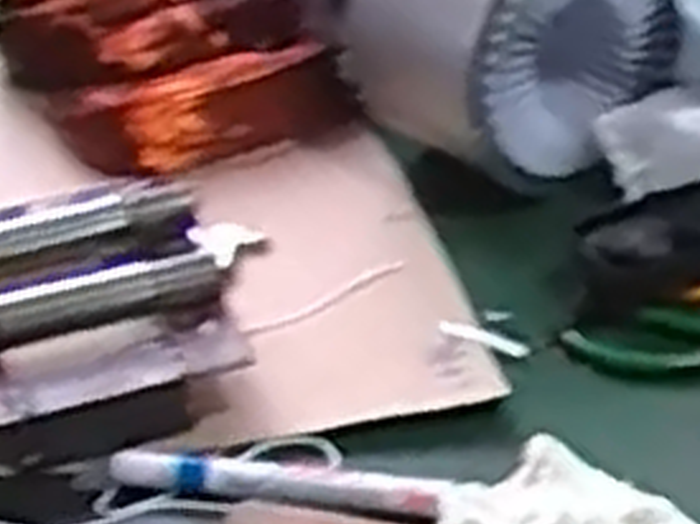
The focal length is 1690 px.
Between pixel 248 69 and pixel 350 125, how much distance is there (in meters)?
0.078

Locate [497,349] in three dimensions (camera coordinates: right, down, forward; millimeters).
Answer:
(69, 41, 796)

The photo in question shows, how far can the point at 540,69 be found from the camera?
2.938 feet

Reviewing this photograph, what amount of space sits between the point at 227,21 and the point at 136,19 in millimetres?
64

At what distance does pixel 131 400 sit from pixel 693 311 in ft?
0.906

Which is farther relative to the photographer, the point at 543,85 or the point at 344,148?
the point at 344,148

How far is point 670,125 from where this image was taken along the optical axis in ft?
2.828

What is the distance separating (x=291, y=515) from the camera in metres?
0.681

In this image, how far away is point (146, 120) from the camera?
101.2cm

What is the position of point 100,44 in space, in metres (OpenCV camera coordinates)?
(-0.158, -0.138, 1.067)

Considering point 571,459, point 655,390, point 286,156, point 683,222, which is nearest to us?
point 571,459

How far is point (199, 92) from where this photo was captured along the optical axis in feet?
3.411

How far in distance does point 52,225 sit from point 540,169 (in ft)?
0.881

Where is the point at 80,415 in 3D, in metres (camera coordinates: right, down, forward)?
(-0.117, 0.067, 0.734)

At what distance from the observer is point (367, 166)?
100.2 cm

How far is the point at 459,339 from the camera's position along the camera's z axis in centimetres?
80.2

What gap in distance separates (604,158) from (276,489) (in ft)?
1.044

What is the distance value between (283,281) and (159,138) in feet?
0.580

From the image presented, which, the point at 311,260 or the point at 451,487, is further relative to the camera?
the point at 311,260

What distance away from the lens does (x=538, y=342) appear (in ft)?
2.641

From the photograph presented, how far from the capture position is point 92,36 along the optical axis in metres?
1.063

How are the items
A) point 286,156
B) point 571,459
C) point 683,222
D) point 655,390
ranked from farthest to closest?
point 286,156
point 683,222
point 655,390
point 571,459

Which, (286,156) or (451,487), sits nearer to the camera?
(451,487)
